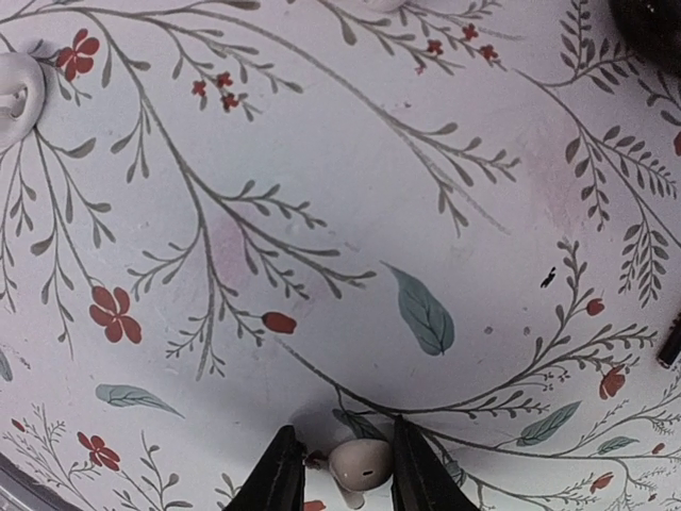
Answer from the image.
Report the depth value at the point at (125, 361). Answer in centimetres. No need to be exact. approximately 9 cm
Give me the depth of the white cloth @ (319, 160). Answer in centimetres. No need to be exact. approximately 8 cm
How far into the scene is the point at (383, 379), counting from the camera? Answer in centimetres. No need to be exact. approximately 9 cm
